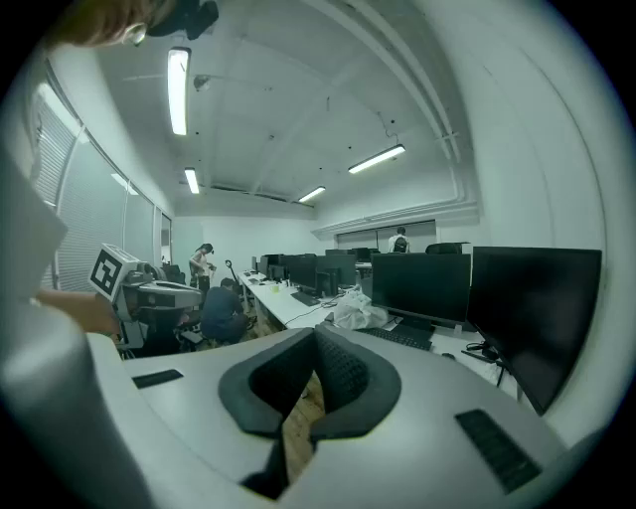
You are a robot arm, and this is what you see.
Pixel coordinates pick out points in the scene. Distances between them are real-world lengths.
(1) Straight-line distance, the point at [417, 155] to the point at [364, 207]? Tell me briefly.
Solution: Looks like 1.94 m.
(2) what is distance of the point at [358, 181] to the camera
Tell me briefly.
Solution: Estimated at 4.17 m.
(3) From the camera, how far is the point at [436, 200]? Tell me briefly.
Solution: 2.53 m.
